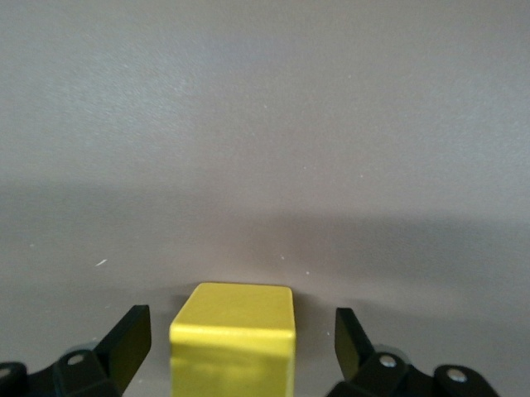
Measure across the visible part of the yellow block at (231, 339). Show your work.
Real size ~ 5.0 cm
Edges: (170, 339), (295, 339)
Apparent size = 295 - 170 = 125 px
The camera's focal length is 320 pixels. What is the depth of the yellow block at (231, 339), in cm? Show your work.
Depth = focal length * real size / apparent size = 320 * 5.0 / 125 = 12.8 cm
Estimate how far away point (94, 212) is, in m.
0.170
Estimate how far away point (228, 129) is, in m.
0.162
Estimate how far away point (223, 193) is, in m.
0.166
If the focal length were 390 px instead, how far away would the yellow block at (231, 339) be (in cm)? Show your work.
Depth = focal length * real size / apparent size = 390 * 5.0 / 125 = 15.6 cm
